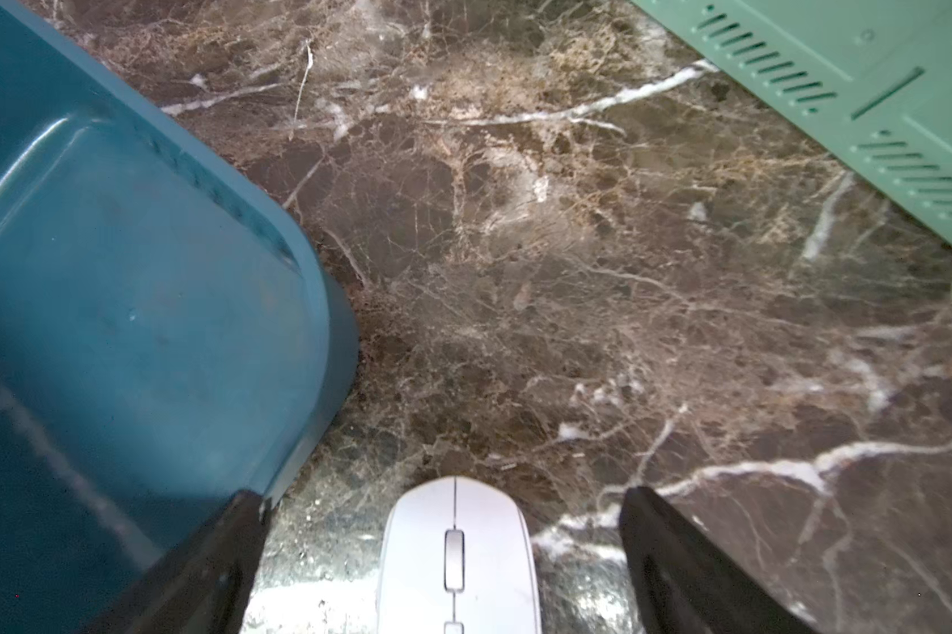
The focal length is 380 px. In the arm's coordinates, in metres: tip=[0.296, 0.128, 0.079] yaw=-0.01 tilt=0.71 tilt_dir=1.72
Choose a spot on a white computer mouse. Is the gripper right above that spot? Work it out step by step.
White computer mouse: at (458, 571)
Where the gripper would land: (460, 464)
Gap right in the picture ~ 0.000 m
Gap up in the picture ~ -0.029 m
Picture right, in the arm's axes = (cos(yaw), sin(yaw)) = (cos(-0.01), sin(-0.01)) = (1.000, -0.010)
Picture up, in the arm's axes = (-sin(yaw), cos(yaw)) = (0.010, 1.000)
Move = gap right * picture right + gap up * picture up = 0.000 * (1.000, -0.010) + (-0.029) * (0.010, 1.000) = (0.000, -0.029) m
Target = tip + move = (0.296, 0.128) + (0.000, -0.029) = (0.296, 0.099) m
Distance to move = sqrt(0.000**2 + (-0.029)**2) = 0.029 m
Lined up (within 0.02 m)? 0.029 >= 0.02, so no
